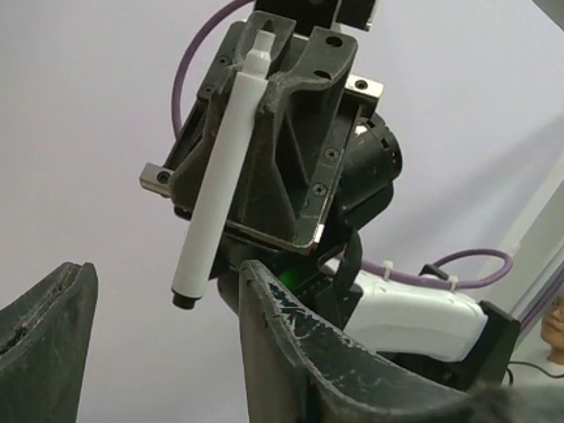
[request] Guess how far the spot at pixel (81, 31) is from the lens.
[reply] 70.4 cm
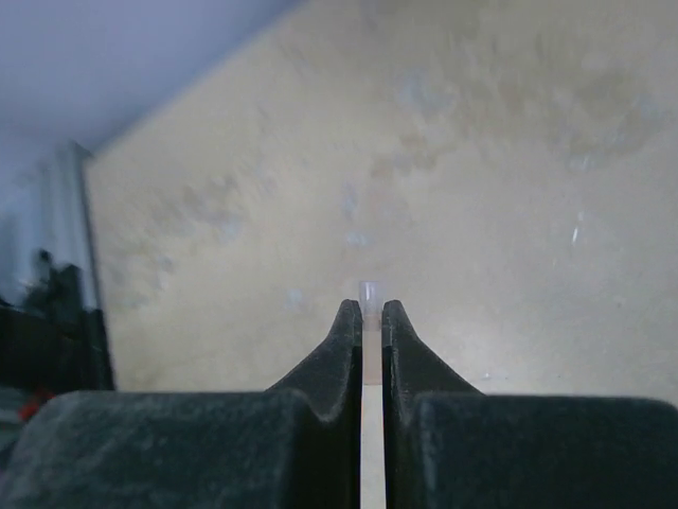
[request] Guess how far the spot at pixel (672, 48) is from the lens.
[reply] 31.4 cm
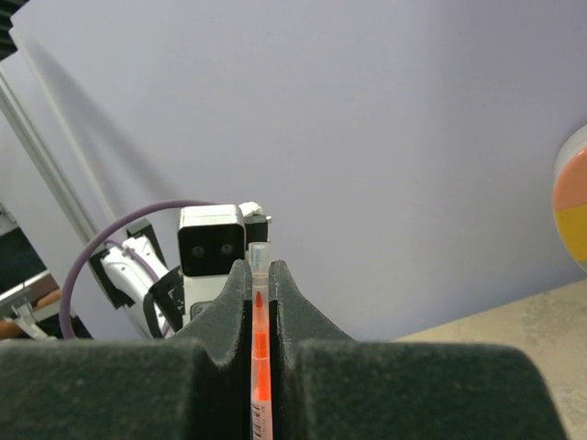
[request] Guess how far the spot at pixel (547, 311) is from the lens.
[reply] 65.7 cm
